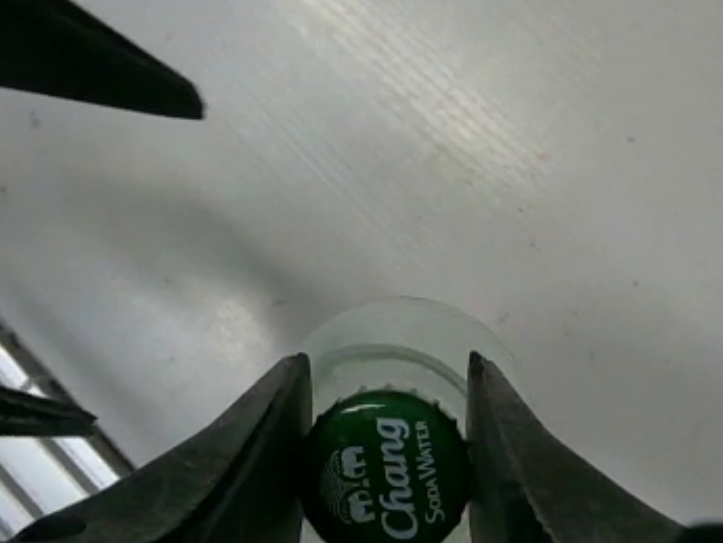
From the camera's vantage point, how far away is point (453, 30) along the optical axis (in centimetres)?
40.2

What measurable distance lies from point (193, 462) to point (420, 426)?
0.029m

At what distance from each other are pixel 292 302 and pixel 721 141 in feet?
0.716

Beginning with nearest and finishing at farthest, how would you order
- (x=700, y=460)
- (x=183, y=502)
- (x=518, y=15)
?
(x=183, y=502)
(x=700, y=460)
(x=518, y=15)

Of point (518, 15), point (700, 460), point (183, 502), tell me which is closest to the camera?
point (183, 502)

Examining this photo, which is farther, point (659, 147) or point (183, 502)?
point (659, 147)

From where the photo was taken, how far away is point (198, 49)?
0.427 meters

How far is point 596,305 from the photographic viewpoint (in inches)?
14.95

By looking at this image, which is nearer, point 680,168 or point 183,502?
point 183,502

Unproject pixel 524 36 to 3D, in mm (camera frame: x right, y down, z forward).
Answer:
(79, -114, 395)

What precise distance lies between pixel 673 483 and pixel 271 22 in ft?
0.972

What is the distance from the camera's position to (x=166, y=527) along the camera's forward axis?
0.252 ft

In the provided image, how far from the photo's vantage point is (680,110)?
1.241ft

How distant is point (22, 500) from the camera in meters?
0.427

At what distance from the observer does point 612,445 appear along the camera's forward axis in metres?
0.374

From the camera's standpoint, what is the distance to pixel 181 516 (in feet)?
0.256

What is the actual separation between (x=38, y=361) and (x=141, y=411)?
63 millimetres

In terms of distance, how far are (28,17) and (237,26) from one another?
21.9cm

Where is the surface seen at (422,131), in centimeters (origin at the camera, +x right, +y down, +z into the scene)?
(3.0, -6.8, 40.2)

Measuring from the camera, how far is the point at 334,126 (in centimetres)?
41.0

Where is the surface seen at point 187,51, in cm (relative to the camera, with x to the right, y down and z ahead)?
(-8.8, -11.3, 42.8)

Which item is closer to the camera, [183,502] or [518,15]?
[183,502]

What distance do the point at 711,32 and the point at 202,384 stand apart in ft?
0.979
